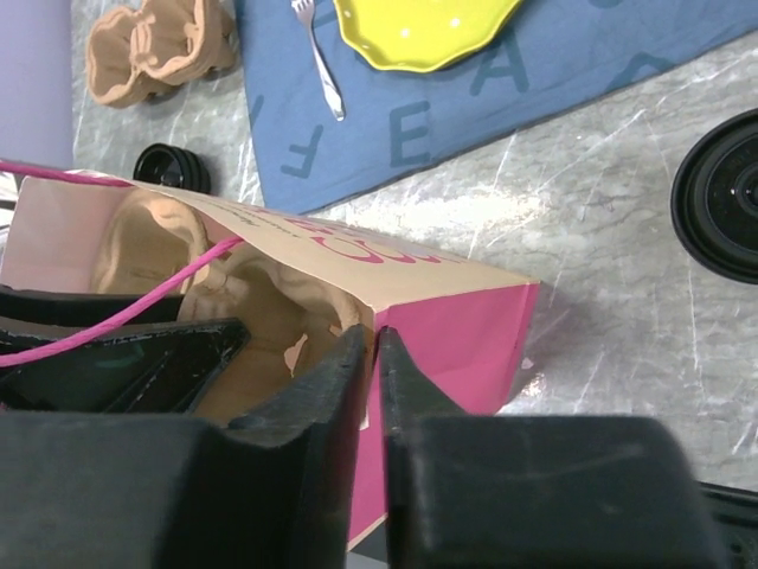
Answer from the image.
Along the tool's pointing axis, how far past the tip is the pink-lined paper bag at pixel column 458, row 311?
approximately 3.5 centimetres
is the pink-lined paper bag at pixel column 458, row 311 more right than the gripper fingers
yes
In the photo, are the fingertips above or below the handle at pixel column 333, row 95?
below
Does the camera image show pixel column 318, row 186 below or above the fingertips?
above
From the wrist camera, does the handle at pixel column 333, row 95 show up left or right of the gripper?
left
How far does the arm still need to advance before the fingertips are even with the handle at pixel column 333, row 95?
approximately 35.5 centimetres
